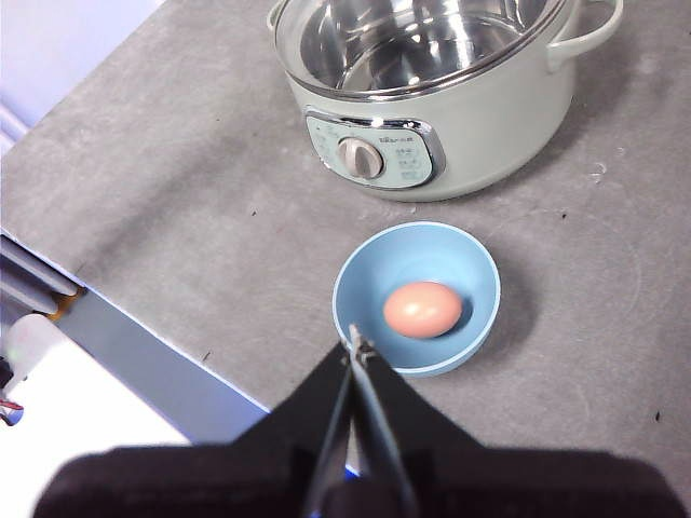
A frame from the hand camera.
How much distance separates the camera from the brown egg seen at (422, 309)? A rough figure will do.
35 cm
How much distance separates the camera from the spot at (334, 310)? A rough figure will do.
36 cm
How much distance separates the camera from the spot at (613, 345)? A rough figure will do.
34 cm
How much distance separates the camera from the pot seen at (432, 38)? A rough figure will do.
49 cm
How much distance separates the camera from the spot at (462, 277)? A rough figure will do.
38 cm
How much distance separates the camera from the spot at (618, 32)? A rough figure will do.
49 cm
